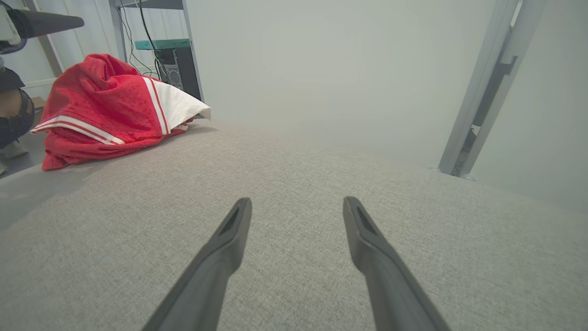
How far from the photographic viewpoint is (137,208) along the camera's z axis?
0.728ft

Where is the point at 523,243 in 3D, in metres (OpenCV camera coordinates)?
(0.196, 0.051, 0.186)

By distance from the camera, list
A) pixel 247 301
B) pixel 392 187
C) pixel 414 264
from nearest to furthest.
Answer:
pixel 247 301
pixel 414 264
pixel 392 187

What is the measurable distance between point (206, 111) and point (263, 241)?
1.024ft

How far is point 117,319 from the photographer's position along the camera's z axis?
136mm

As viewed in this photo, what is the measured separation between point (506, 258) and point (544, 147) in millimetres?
460

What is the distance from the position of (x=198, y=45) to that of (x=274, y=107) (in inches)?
17.08

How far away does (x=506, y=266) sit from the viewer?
16.5cm

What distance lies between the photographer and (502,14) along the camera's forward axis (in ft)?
1.299

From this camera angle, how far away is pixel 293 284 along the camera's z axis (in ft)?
0.501

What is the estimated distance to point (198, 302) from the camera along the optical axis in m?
0.061

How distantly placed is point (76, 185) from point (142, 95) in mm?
151

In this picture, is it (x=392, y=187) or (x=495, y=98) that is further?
(x=495, y=98)

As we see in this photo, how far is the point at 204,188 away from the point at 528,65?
612mm

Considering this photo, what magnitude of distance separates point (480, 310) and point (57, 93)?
1.633ft

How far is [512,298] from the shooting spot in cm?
14.2

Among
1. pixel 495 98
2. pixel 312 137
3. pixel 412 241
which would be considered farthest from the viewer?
pixel 312 137

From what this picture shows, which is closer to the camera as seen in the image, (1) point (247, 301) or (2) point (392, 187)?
(1) point (247, 301)

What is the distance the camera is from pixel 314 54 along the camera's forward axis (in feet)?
2.105

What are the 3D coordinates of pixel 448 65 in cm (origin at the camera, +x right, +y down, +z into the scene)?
(33.2, -25.5, 47.8)

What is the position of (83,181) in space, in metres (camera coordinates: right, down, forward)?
(-0.257, -0.003, 0.271)

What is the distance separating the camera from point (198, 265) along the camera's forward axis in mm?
70

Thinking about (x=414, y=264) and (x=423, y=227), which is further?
(x=423, y=227)
